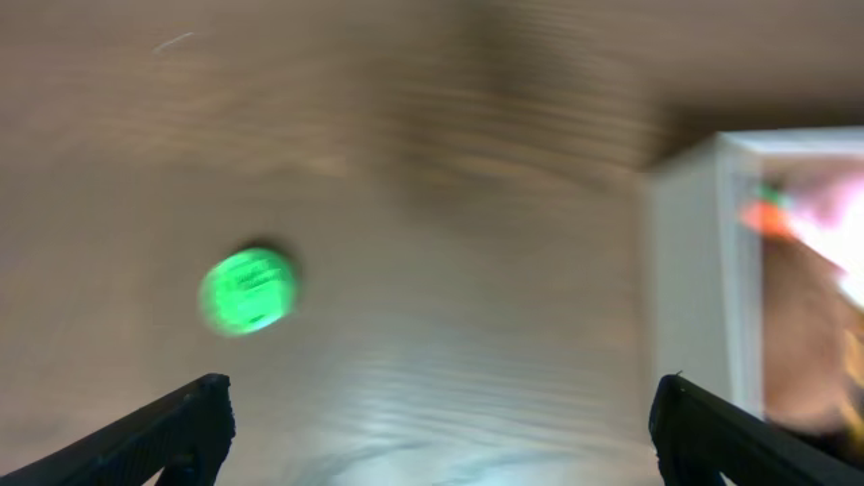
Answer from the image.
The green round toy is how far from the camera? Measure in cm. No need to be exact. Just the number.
28

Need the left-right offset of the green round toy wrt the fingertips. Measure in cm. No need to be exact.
left by 12

